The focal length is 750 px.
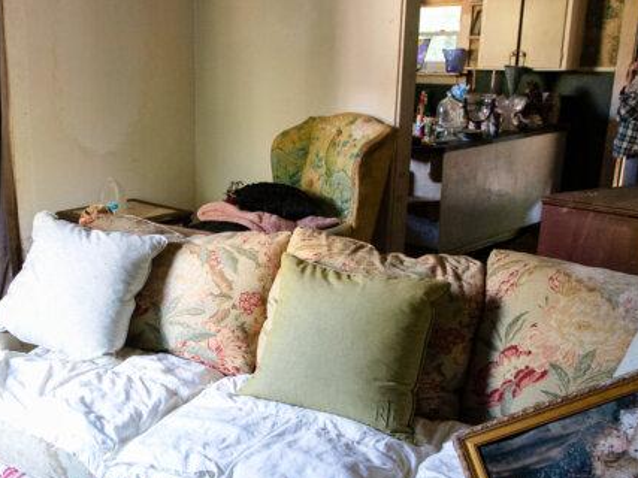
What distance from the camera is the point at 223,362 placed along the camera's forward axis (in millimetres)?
2338

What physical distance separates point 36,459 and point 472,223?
3684 millimetres

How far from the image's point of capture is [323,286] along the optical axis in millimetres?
2141

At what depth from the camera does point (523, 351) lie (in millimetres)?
2071

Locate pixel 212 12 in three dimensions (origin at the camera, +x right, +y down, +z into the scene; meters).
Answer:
(-0.72, -1.49, 4.95)

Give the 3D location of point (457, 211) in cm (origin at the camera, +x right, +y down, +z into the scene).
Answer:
(82, -16, 496)

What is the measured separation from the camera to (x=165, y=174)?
5061mm

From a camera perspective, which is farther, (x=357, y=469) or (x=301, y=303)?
(x=301, y=303)

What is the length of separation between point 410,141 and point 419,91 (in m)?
3.16

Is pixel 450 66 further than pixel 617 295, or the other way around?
pixel 450 66

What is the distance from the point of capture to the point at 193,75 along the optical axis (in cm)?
511

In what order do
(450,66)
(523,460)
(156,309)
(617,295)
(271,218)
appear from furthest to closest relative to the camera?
1. (450,66)
2. (271,218)
3. (156,309)
4. (617,295)
5. (523,460)

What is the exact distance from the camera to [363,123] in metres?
4.07

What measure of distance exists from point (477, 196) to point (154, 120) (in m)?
2.16

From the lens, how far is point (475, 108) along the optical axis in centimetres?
557

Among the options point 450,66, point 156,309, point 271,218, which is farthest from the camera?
point 450,66

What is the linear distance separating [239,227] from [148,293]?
1217mm

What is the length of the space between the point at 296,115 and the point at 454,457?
3087mm

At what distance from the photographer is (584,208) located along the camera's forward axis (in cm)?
354

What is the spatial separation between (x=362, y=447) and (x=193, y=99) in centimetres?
371

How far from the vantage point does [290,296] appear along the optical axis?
2.17m

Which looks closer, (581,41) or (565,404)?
(565,404)

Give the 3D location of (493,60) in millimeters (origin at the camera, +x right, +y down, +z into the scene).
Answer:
(1479, -1578, 7202)
